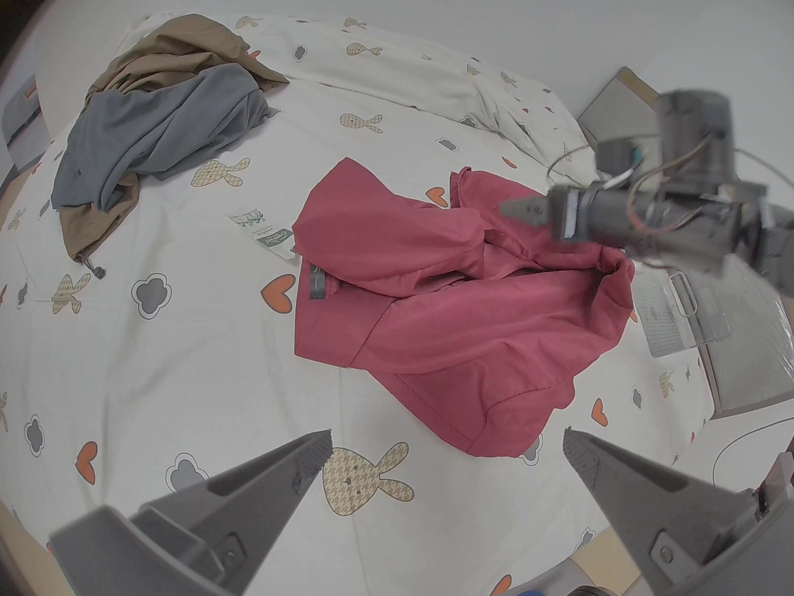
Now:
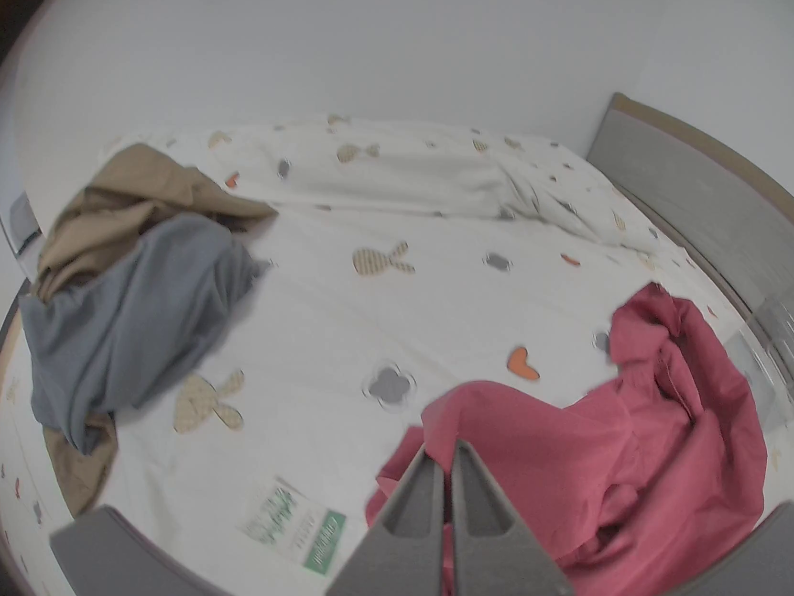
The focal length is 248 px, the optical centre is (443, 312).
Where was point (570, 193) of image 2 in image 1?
[534, 123]
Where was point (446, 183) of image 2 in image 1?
[427, 86]
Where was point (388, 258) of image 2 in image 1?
[366, 122]
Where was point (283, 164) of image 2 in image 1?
[300, 49]
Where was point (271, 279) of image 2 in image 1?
[278, 118]
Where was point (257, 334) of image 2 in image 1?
[264, 144]
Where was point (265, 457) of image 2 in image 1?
[252, 200]
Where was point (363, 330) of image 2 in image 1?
[336, 152]
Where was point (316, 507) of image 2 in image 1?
[276, 226]
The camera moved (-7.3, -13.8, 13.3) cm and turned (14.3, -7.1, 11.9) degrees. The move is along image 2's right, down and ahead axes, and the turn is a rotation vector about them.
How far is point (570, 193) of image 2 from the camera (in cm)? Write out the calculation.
In image 1: (534, 123)
Lens distortion: too large to triangulate
Estimated depth ~ 47.4 cm
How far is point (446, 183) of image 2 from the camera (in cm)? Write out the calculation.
In image 1: (427, 86)
Lens distortion: too large to triangulate
Estimated depth ~ 42.8 cm
